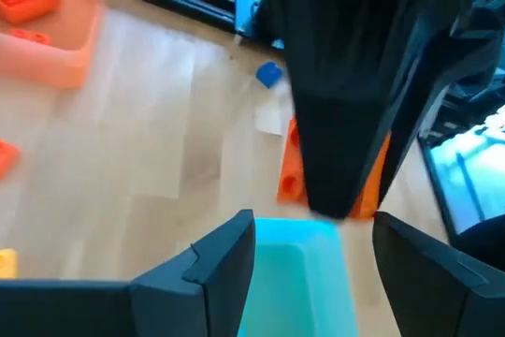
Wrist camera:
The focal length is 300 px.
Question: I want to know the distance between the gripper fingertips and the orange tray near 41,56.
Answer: About 14.6 in straight-line.

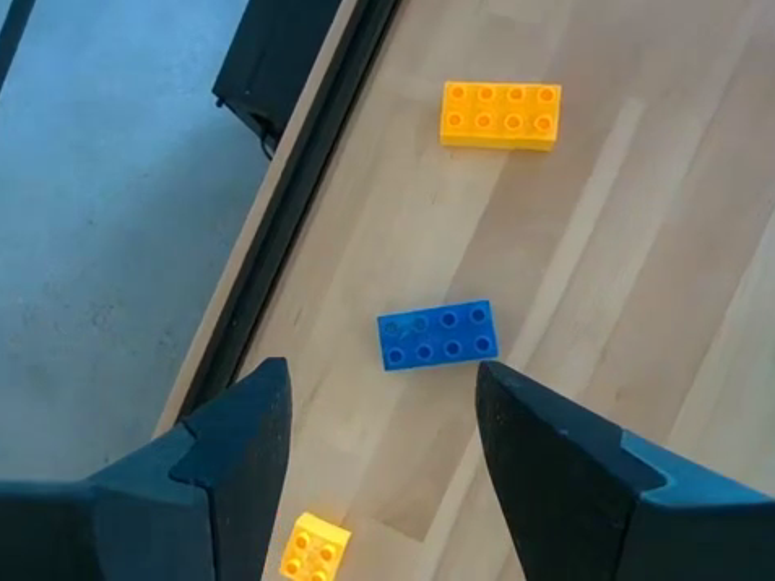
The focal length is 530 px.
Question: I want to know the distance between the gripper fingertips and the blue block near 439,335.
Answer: About 7.6 in straight-line.

